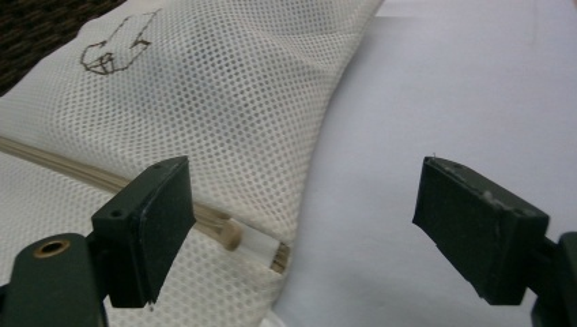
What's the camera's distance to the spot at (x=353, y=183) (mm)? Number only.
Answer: 167
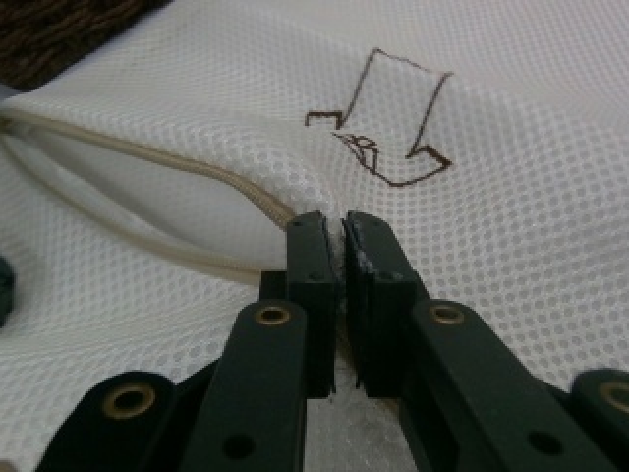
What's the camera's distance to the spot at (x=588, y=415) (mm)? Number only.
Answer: 56
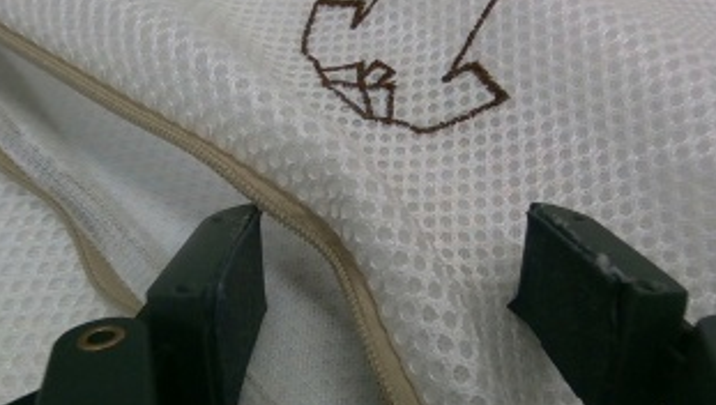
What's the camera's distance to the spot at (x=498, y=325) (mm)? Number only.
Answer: 102
